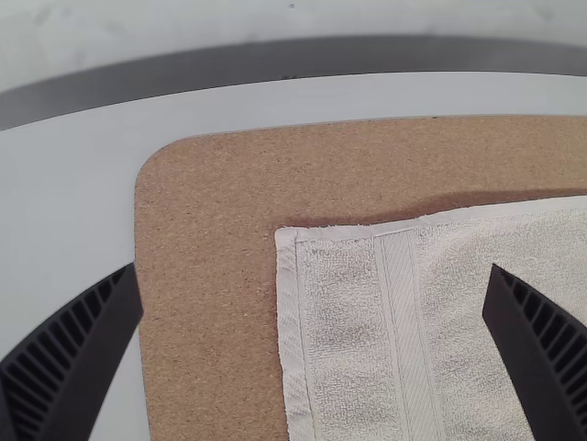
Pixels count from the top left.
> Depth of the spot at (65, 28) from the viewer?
about 55.6 cm
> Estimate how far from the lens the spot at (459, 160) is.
about 35.2 cm
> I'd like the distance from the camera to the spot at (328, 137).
about 35.0 cm
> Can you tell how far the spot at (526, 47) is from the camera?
about 75.7 cm
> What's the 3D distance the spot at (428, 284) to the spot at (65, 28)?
about 57.1 cm
